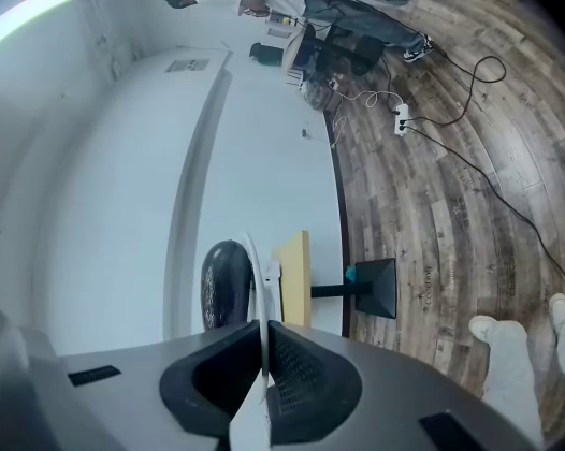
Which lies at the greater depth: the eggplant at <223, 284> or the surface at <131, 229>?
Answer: surface at <131, 229>
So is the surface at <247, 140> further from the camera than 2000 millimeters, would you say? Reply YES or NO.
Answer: NO
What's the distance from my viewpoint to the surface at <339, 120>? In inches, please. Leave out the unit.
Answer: 69.9
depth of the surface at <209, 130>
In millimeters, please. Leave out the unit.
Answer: 1459
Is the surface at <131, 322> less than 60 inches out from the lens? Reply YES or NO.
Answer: YES
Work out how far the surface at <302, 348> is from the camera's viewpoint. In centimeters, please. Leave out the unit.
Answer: 6.9
